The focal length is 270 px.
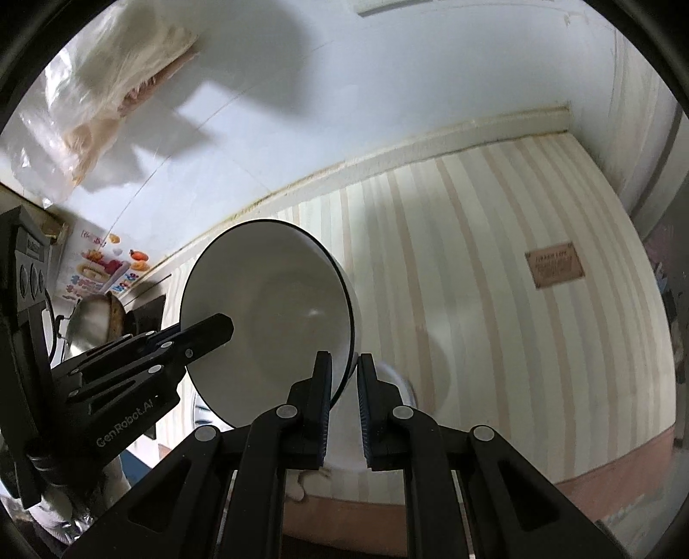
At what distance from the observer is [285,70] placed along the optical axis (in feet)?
0.768

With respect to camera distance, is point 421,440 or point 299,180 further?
point 299,180

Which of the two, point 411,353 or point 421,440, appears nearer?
point 421,440

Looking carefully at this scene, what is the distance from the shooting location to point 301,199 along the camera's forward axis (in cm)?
45.1

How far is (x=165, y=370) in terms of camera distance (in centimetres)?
9.5

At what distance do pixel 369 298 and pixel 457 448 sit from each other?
28.4 cm

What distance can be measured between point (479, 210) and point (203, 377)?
35.3cm

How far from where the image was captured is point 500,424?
8.76 inches

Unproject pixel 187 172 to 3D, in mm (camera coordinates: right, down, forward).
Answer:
(-262, -203, 362)

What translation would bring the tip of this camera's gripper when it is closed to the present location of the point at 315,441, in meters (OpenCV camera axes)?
(-0.009, 0.007, -0.061)

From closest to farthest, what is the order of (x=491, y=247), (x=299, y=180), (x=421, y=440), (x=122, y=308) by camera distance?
(x=421, y=440) → (x=491, y=247) → (x=299, y=180) → (x=122, y=308)

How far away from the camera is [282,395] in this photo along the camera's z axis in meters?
0.165

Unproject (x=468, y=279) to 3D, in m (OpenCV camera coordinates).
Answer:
(0.148, -0.015, 0.292)

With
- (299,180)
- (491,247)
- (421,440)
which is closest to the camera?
(421,440)

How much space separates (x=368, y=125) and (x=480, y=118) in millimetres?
174

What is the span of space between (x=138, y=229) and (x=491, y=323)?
69.1 centimetres

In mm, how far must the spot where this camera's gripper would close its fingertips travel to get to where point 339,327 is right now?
37

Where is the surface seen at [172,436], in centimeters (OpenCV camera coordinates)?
(-38.5, 32.6, 44.5)

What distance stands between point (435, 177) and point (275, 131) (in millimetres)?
244

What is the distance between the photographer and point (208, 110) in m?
0.265

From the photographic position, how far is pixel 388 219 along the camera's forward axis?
1.212 feet

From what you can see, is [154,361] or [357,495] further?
[357,495]

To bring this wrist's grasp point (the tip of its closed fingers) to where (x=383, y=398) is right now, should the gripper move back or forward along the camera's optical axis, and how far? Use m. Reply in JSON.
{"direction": "back", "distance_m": 0.044}

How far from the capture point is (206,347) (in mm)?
138

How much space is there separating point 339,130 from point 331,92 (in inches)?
2.59

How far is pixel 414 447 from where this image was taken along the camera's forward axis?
0.060 m

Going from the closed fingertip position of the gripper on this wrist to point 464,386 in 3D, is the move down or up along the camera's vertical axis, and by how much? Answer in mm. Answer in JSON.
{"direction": "down", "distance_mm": 67}
